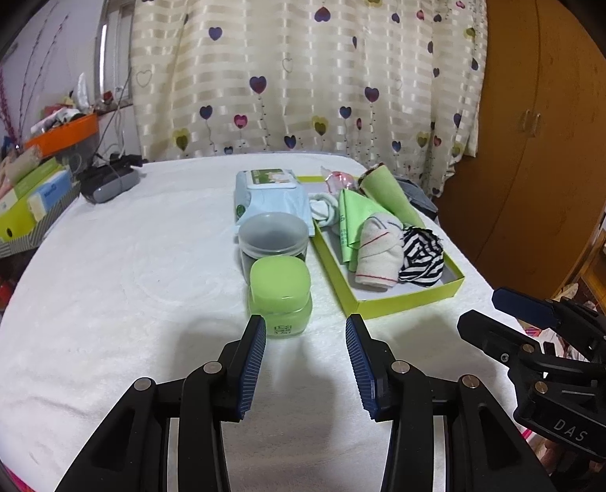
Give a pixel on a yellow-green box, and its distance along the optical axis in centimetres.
(406,300), 22 centimeters

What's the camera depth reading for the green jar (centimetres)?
17

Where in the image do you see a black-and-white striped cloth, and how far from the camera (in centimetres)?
(422,254), 27 centimeters

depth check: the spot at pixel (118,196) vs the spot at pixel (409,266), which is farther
spot at pixel (118,196)

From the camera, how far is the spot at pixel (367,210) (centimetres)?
28

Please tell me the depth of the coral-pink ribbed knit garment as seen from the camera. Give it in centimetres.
No coral-pink ribbed knit garment in view

